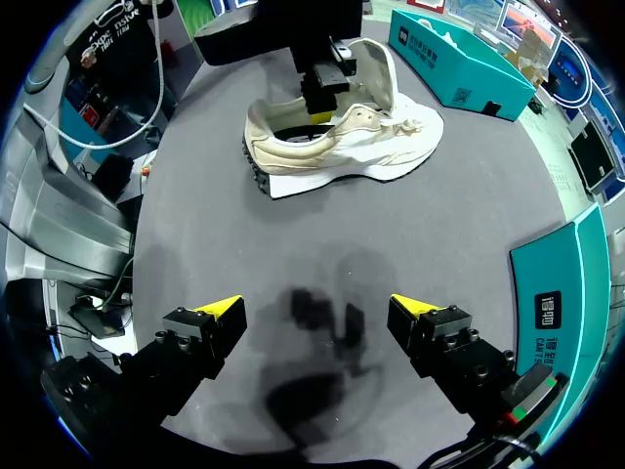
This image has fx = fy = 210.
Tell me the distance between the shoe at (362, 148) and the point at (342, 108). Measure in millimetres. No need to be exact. 80 millimetres.
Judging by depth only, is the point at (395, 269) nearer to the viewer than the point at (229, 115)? Yes.
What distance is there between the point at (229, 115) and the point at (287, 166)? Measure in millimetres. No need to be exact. 236 millimetres.
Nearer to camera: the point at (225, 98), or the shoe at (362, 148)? The shoe at (362, 148).
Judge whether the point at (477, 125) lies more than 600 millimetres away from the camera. No.
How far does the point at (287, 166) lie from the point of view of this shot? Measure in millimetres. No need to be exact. 223 millimetres.
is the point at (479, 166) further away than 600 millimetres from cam No.
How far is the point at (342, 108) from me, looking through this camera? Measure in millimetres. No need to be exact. 253 millimetres.
